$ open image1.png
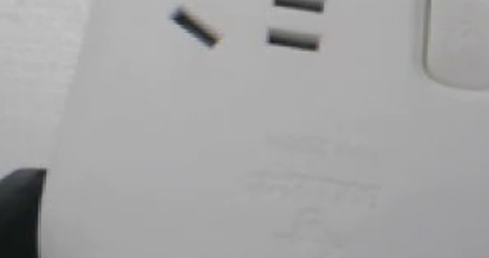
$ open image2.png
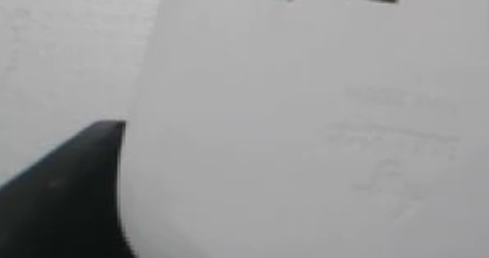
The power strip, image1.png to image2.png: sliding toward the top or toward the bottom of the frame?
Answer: toward the top
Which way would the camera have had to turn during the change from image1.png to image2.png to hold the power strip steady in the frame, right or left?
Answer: right
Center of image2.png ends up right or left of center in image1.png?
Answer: left
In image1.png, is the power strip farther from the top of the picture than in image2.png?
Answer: yes
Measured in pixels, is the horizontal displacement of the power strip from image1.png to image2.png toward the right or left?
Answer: right
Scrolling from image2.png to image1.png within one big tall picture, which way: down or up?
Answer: up
